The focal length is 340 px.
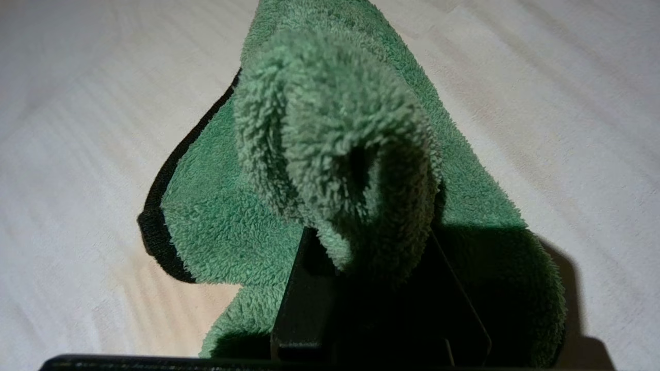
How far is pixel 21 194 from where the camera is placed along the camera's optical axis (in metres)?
0.220

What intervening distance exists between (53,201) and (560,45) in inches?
12.29

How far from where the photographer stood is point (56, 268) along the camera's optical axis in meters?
0.193

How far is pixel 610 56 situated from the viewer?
170 millimetres

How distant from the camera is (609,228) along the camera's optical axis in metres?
0.143

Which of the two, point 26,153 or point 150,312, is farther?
point 26,153

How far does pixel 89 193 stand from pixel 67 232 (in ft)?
0.085

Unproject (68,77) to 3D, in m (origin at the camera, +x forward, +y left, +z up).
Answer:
(0.245, 0.193, 0.083)

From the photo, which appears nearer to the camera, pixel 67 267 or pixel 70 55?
pixel 67 267

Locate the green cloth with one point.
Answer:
(330, 170)

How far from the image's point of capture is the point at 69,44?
25.5 cm

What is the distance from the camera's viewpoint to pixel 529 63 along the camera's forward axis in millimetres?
177

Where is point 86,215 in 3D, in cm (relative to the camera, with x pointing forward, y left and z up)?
(20.1, 14.8, -1.5)

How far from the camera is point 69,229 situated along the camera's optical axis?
20.1 cm

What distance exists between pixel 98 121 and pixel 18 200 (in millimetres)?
72

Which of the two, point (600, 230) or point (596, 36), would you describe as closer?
point (600, 230)

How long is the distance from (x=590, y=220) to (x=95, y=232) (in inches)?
10.06

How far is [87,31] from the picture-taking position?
0.256 meters
